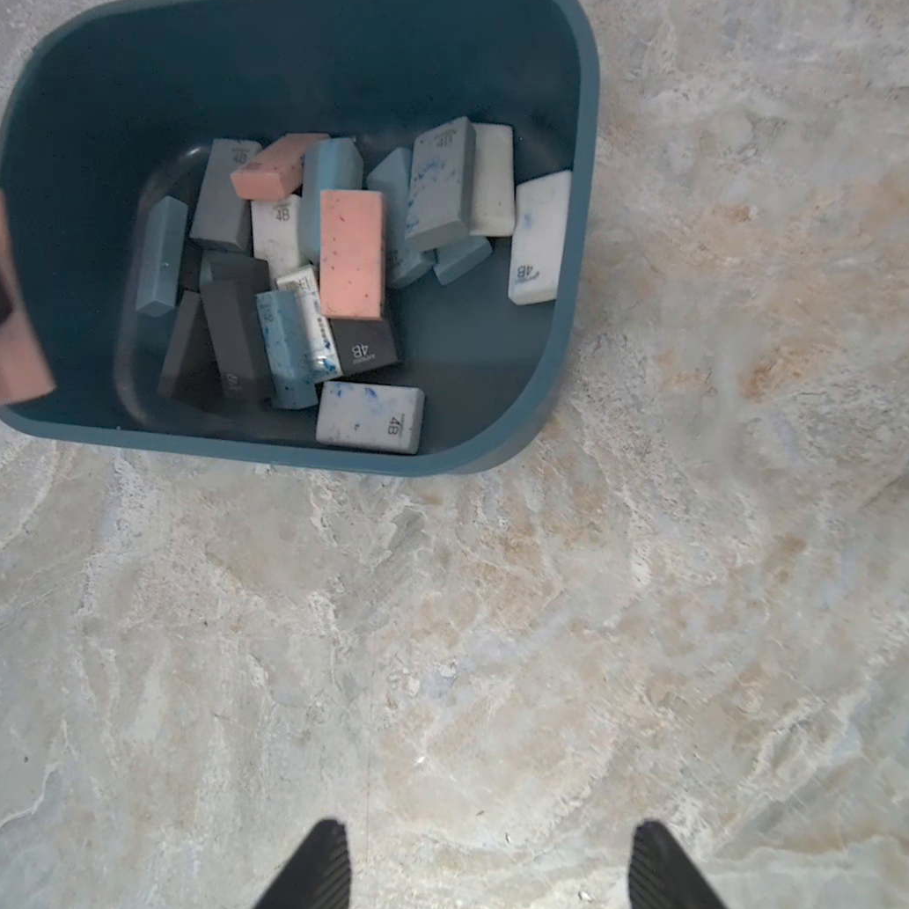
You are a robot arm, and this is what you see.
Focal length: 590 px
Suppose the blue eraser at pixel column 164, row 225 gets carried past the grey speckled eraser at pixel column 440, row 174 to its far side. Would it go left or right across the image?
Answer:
right
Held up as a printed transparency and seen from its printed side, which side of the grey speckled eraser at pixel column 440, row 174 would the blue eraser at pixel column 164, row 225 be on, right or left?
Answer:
left
